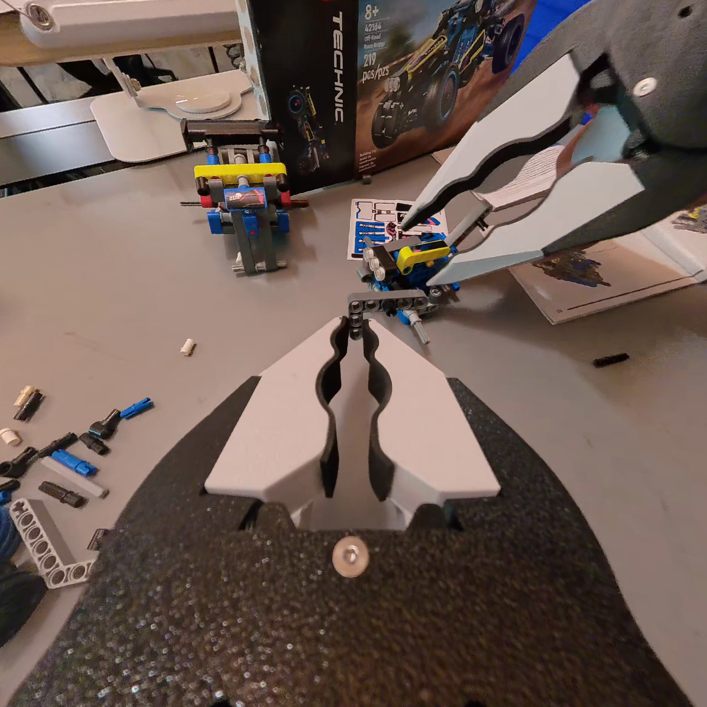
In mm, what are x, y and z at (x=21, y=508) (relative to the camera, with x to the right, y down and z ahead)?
(-157, 73, 140)

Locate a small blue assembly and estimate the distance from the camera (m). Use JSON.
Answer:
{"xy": [405, 264], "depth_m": 0.179}

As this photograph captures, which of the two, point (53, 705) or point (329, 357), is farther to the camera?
point (329, 357)

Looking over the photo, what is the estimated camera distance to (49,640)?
122 mm

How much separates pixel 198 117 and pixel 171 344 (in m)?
0.296

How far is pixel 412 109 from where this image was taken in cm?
26.3

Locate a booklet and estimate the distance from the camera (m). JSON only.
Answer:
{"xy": [612, 275], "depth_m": 0.233}

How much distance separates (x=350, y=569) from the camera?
5.3 centimetres

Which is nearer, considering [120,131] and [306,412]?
[306,412]

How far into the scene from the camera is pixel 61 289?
0.700ft

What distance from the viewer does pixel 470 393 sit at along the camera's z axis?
0.091m

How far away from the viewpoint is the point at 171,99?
0.349 m

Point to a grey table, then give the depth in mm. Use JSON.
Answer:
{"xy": [115, 306], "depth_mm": 208}

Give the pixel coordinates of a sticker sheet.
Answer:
(367, 229)

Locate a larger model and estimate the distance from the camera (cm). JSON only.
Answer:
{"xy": [241, 199], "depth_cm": 18.1}

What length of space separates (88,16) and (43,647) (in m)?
0.345

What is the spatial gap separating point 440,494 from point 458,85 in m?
0.354

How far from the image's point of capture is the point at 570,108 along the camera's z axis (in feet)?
0.440

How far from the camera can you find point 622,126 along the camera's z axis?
0.444 feet

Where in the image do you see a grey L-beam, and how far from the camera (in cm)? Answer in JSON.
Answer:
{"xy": [386, 304], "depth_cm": 14.5}

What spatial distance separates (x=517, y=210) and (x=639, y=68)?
0.531ft

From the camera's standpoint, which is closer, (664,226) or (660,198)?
(660,198)

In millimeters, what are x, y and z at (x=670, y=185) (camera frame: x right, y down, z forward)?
(128, -68, 120)
